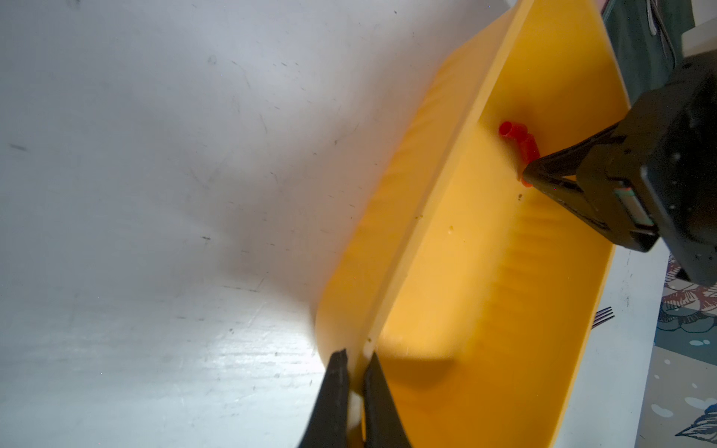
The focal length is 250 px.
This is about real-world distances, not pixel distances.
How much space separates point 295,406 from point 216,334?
0.060 meters

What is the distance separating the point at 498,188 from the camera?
0.198 meters

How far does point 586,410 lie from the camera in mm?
338

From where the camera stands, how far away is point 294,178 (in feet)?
0.420

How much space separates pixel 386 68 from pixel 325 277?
4.70 inches

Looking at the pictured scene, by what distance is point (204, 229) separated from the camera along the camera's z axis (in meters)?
0.111

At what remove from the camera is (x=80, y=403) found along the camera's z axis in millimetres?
96

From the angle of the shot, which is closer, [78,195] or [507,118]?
[78,195]

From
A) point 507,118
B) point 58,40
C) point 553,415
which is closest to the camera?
point 58,40

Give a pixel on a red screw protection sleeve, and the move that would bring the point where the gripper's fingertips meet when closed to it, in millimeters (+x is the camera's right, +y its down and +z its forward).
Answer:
(528, 149), offset (139, -103, 105)

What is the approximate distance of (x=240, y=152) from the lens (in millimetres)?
115

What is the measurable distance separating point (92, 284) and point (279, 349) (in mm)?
81

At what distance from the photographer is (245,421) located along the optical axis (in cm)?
12.6

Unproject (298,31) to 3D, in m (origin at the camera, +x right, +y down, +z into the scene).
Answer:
(-0.027, -0.086, 0.123)

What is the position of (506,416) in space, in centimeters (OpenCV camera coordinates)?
(9.9, 12.0, 16.3)

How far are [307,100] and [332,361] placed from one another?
0.112 meters

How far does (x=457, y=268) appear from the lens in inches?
7.24

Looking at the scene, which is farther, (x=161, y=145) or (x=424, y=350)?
(x=424, y=350)
